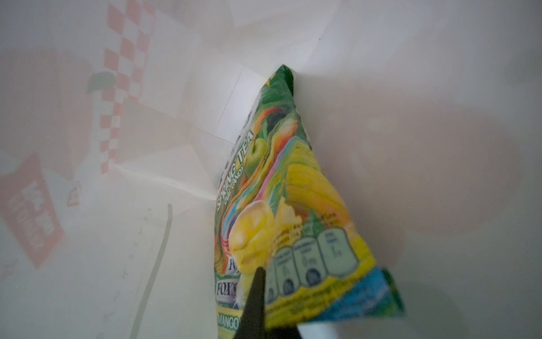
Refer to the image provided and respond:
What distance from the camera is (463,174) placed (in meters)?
0.080

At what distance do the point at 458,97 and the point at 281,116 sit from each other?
82 mm

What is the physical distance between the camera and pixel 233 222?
121mm

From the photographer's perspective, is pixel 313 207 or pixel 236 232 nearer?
pixel 313 207

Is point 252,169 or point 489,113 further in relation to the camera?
point 252,169

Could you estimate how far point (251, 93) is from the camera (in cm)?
15.2

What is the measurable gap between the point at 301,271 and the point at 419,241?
2.63 inches

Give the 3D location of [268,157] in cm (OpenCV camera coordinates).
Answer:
(0.1, -0.6, 11.2)

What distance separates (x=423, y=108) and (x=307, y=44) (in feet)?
0.270

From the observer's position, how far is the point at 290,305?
0.062 metres

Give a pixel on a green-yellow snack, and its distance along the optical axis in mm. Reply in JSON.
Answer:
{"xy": [281, 191], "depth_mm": 88}

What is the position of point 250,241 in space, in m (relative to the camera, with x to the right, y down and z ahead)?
(-0.009, 0.037, 0.104)

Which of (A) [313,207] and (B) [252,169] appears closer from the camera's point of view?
(A) [313,207]

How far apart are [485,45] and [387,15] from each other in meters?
0.045

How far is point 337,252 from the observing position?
0.063m

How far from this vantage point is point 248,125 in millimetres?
147

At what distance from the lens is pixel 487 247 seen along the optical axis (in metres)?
0.075

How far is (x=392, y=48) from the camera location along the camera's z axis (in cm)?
9.8
